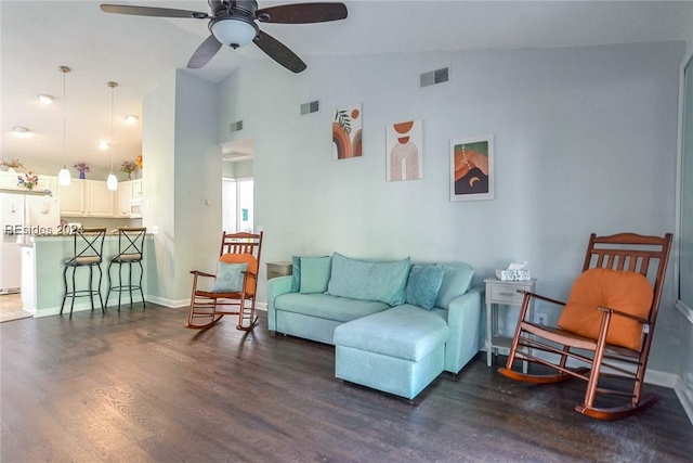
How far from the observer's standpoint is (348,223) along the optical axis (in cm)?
416

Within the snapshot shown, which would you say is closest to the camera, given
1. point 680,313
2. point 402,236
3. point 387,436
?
point 387,436

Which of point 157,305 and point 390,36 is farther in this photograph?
point 157,305

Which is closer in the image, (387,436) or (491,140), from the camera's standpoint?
(387,436)

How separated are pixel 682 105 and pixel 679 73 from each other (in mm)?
245

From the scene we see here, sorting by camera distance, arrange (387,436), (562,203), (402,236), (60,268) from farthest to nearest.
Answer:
(60,268), (402,236), (562,203), (387,436)

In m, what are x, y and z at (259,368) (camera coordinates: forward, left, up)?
(2.87, 0.70, -1.09)

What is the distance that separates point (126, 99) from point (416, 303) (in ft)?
17.8

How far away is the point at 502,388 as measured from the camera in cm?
250

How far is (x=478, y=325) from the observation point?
3.04 metres

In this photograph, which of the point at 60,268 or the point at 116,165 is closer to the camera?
the point at 60,268

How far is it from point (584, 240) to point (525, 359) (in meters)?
1.09

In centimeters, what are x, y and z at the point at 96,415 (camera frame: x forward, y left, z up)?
(213, 148, -109)

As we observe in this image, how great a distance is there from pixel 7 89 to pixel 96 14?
92.0 inches

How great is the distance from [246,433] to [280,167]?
3417 mm

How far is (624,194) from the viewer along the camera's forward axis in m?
2.71

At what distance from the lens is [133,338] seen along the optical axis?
3605 mm

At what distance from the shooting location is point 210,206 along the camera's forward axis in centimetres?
559

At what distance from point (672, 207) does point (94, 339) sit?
16.7 ft

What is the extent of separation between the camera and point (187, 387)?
2510 millimetres

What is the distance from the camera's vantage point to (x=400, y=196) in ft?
12.3

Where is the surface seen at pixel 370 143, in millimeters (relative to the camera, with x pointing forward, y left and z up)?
(3955, -268, 966)

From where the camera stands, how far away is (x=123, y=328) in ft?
13.1
